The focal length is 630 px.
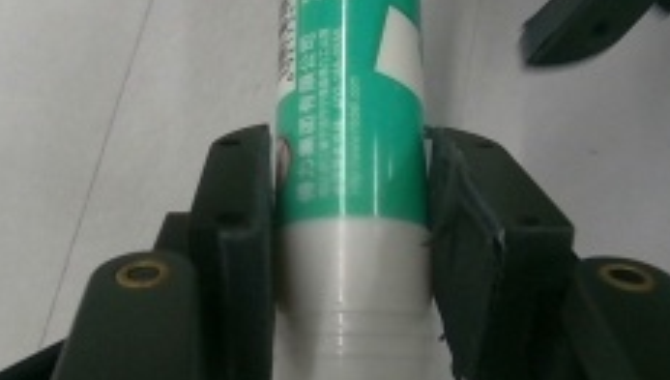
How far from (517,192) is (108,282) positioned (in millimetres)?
53

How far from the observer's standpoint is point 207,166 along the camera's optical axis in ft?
0.305

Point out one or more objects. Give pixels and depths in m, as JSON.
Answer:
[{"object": "glue stick", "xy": [349, 108], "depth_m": 0.089}]

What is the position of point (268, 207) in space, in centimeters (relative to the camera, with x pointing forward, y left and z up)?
(8.5, 0.9, -0.2)

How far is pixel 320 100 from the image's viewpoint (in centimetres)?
9.0

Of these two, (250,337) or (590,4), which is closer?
(250,337)

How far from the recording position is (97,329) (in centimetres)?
6.5

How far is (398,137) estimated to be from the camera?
90mm

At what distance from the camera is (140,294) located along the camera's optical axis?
0.231ft

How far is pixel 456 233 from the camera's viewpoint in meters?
0.086

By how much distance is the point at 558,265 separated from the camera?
77mm

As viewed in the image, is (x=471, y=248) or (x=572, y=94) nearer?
(x=471, y=248)

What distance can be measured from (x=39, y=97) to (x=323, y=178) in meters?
0.120

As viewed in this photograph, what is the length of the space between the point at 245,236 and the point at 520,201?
35mm

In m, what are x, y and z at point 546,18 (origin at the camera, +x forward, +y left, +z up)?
(0.105, -0.034, 0.027)

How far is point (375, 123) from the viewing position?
3.51 inches

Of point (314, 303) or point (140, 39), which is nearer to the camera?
point (314, 303)
